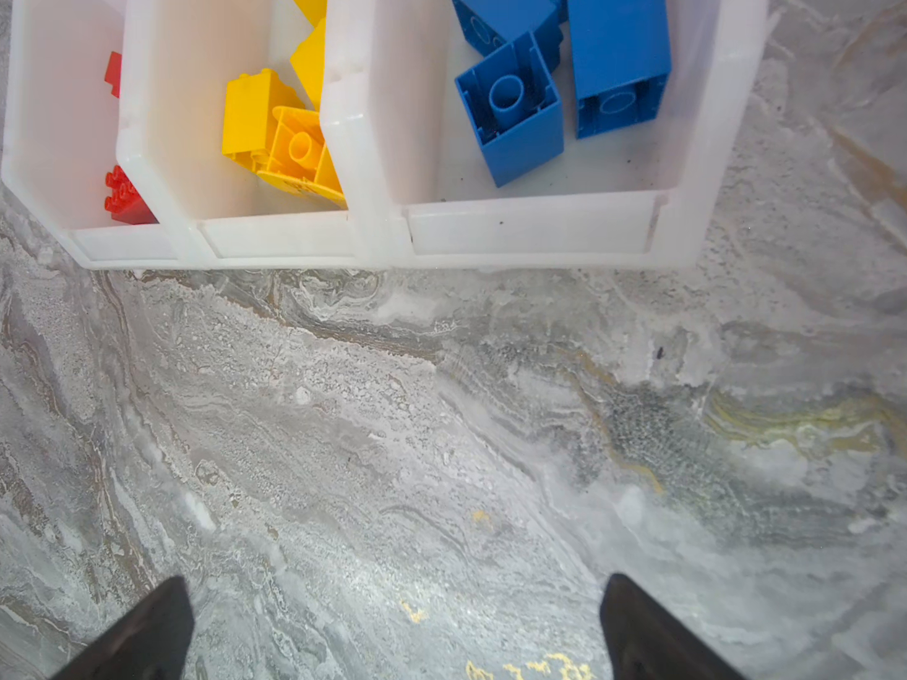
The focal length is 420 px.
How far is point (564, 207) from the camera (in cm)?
15.1
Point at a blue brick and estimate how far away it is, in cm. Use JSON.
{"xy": [507, 88], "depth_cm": 16.4}
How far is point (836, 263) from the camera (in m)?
0.153
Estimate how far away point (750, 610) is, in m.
0.161
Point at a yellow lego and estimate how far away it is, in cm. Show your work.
Location: (259, 94)
Endpoints: (227, 155), (278, 76)
Size in the image = sqrt((278 - 227)^2 + (155 - 76)^2) = 94 px
Physical size: about 4.8 cm
Distance from the camera = focal length * physical size / size in the image = 420 * 4.8 / 94 = 21.4 cm
